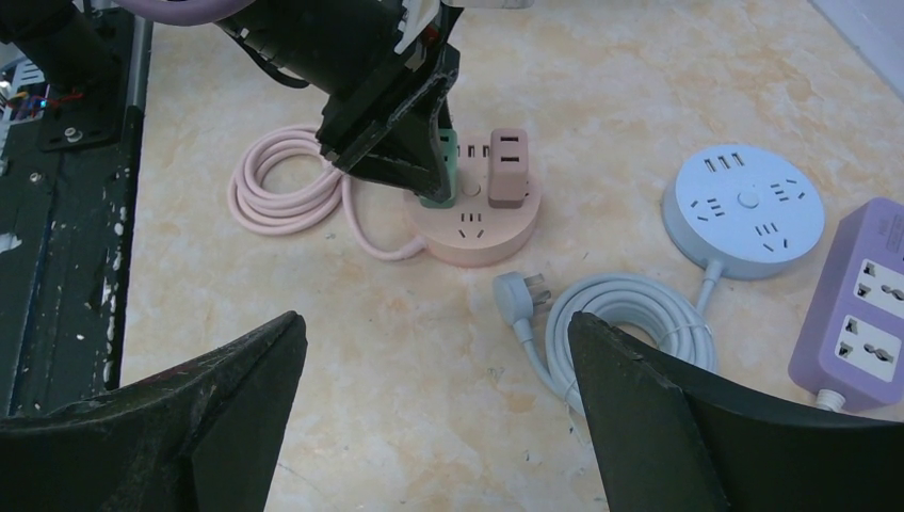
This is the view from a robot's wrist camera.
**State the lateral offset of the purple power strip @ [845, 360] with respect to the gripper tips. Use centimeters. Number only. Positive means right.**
25.5

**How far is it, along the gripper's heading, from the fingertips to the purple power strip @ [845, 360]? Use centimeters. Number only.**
5.7

